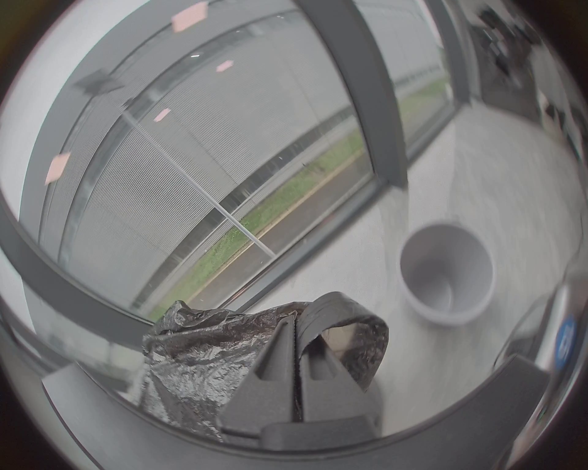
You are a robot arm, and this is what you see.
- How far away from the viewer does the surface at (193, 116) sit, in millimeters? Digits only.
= 343
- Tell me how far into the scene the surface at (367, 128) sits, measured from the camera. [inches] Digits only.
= 22.1
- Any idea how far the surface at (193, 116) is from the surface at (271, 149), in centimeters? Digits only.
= 27.0
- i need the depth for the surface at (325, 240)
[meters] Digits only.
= 0.708
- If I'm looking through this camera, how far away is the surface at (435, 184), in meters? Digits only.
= 0.582
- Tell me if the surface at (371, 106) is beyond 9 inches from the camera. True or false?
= True
